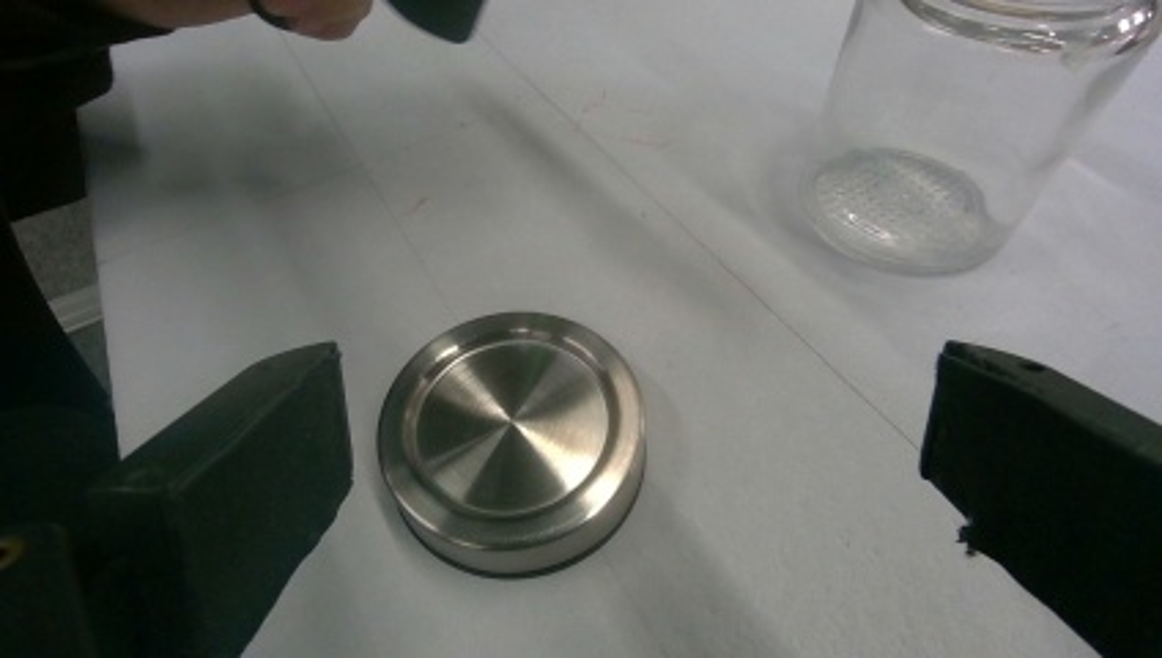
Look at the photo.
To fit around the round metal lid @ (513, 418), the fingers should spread 6.9 centimetres.
